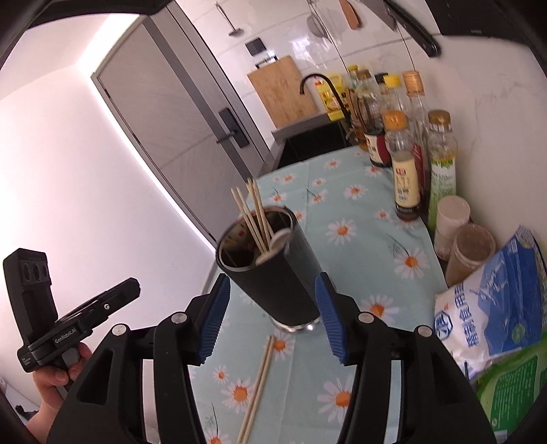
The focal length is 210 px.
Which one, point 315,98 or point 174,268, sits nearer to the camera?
point 315,98

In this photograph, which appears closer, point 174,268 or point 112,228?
point 112,228

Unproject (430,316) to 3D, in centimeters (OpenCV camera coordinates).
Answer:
(21.3, 12.0, 20.1)

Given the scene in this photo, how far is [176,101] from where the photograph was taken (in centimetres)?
106.2

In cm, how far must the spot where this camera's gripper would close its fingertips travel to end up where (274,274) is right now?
8.3

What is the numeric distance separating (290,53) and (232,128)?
1.860ft

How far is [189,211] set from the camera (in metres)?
1.684

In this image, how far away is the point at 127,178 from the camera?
127.4 cm

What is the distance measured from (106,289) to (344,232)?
1.401 metres

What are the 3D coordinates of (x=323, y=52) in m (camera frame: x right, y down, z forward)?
(0.261, -0.873, 0.757)

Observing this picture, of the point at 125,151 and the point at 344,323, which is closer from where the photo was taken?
the point at 344,323

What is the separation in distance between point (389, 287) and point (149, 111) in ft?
5.199

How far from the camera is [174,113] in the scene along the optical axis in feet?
3.668

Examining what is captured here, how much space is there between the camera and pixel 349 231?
0.390 m

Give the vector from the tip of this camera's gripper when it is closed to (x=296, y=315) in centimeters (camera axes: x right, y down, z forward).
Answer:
(3.3, 8.3, 13.7)

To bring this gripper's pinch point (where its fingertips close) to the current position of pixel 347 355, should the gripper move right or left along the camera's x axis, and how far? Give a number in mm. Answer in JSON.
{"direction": "right", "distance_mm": 27}

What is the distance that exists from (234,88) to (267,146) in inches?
15.97

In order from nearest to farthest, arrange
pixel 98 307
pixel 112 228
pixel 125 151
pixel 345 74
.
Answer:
pixel 98 307
pixel 345 74
pixel 112 228
pixel 125 151

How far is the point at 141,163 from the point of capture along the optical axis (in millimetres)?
1390

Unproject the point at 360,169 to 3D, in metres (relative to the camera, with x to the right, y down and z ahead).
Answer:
(0.248, -0.160, 0.528)

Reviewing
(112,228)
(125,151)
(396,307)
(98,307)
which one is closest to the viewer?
(98,307)

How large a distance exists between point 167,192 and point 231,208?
572 millimetres

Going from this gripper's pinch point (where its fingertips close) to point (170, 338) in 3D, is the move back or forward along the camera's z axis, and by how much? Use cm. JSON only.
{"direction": "back", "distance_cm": 6.8}

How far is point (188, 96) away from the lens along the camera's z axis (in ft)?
3.388

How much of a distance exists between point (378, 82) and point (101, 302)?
1.802 feet

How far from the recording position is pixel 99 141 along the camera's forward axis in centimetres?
105.2

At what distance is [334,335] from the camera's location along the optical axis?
3.10 inches
